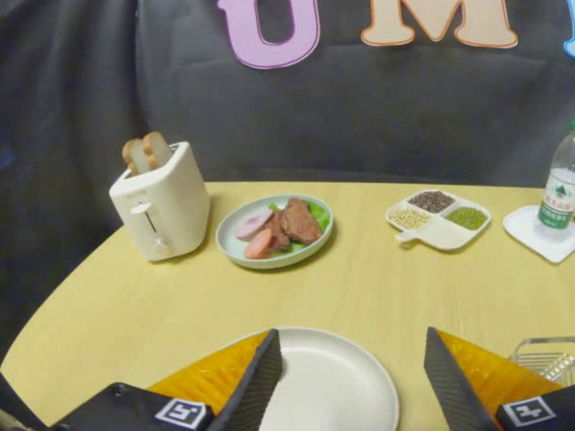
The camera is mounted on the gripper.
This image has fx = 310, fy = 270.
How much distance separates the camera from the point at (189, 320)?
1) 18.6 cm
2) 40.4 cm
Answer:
2) 40.4 cm
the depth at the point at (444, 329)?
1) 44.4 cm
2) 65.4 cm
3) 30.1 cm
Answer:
3) 30.1 cm
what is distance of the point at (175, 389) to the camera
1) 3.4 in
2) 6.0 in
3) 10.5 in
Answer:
1) 3.4 in
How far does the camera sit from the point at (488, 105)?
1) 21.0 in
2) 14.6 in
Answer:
1) 21.0 in
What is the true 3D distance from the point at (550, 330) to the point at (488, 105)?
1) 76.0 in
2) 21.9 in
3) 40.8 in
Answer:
2) 21.9 in
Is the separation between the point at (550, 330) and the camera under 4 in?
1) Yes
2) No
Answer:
2) No
